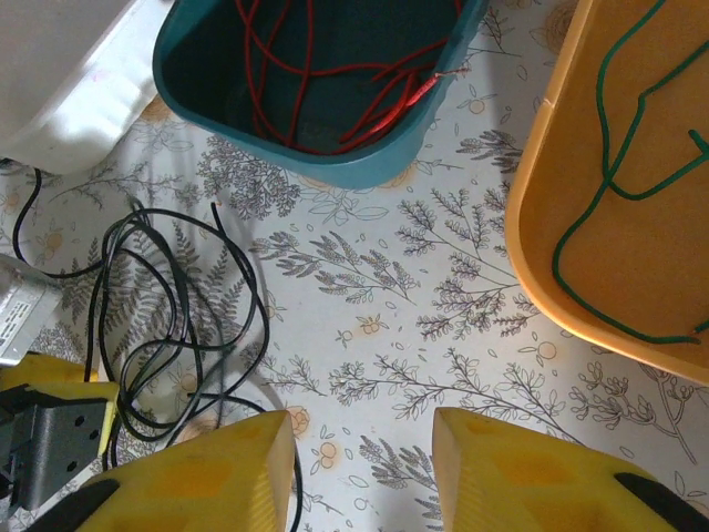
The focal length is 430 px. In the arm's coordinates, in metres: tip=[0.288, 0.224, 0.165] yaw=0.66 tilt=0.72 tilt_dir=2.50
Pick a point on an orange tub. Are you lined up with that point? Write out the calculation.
Orange tub: at (636, 261)
Spot straight below the gripper: (424, 398)
Offset right in the image ≈ 0.114 m
Offset up in the image ≈ 0.066 m
Image right, in the arm's axes = (cos(yaw), sin(yaw)) = (cos(0.66), sin(0.66)) = (0.790, 0.613)
Image up, in the arm's axes = (-sin(yaw), cos(yaw)) = (-0.613, 0.790)
Move = offset right · image right + offset up · image up = 0.114 · (0.790, 0.613) + 0.066 · (-0.613, 0.790) = (0.050, 0.122) m
Target = tip + move = (0.288, 0.224) + (0.050, 0.122) = (0.338, 0.346) m
Distance to move = √(0.050² + 0.122²) = 0.132 m
Lined up (within 0.02 m)? 0.132 ≥ 0.02, so no
